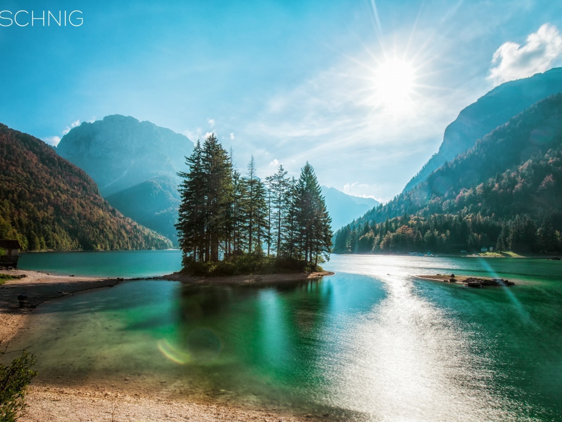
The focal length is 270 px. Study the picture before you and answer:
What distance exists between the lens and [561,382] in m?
12.3

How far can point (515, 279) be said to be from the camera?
4720 cm

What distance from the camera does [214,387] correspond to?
11.9 m

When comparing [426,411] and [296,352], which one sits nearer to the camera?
[426,411]

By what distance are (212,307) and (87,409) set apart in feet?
61.0

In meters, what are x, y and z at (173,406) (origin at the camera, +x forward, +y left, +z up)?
(10.05, 3.86, -7.06)

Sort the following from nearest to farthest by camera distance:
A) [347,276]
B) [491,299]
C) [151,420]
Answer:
[151,420], [491,299], [347,276]

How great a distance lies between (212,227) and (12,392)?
4351 cm

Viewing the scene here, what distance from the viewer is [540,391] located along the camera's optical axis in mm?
11547

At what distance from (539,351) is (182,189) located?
2023 inches

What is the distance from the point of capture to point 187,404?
10.3 m

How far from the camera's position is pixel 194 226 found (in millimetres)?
49011

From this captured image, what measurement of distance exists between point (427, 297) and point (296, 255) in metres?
29.1

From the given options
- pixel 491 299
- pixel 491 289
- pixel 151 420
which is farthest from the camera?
pixel 491 289

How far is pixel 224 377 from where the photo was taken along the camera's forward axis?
1284 centimetres

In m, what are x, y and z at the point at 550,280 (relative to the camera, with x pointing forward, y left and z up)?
(45.44, -47.76, -12.44)

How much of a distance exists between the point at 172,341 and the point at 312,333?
9.59 meters

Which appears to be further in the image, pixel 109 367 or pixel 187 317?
pixel 187 317

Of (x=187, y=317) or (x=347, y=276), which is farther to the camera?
(x=347, y=276)

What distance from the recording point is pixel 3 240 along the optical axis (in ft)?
203

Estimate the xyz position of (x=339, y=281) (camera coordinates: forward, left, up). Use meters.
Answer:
(49.72, -10.84, -13.18)

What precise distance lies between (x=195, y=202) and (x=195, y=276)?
1303 cm

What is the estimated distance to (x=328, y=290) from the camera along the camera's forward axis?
130 feet
